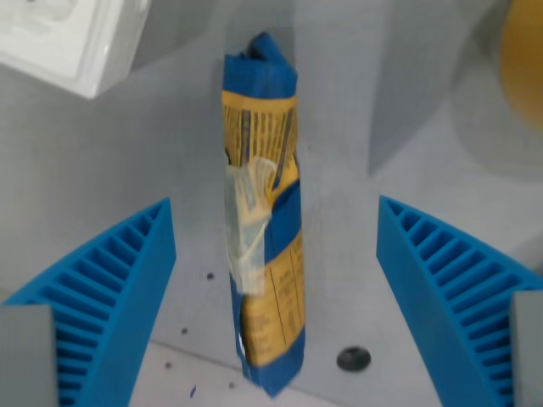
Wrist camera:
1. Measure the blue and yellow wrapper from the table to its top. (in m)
Its top is 0.037 meters up.
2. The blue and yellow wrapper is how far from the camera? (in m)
I'd estimate 0.174 meters.
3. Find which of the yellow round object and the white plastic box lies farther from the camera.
The yellow round object sits farther back.
